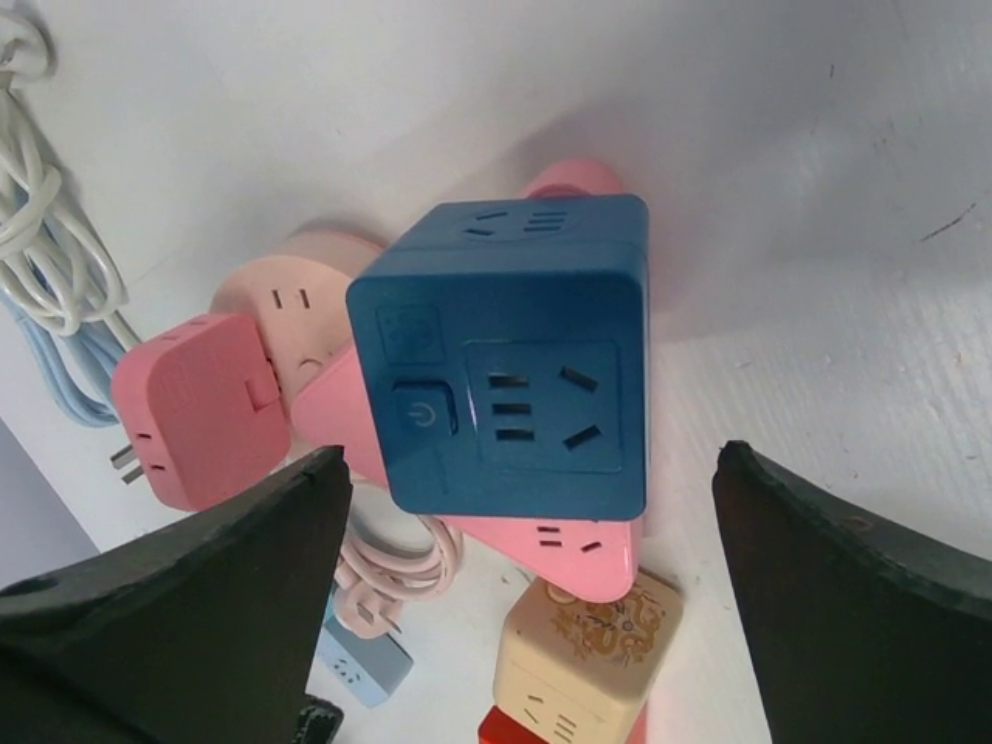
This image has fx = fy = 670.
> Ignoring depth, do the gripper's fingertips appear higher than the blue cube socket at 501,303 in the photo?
No.
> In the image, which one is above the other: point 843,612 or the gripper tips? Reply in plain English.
The gripper tips appear above point 843,612 in the image.
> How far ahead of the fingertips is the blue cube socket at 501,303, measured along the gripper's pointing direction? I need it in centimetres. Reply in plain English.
The axial distance from the jaws to the blue cube socket at 501,303 is 1.7 cm.
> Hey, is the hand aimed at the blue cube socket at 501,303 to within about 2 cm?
No
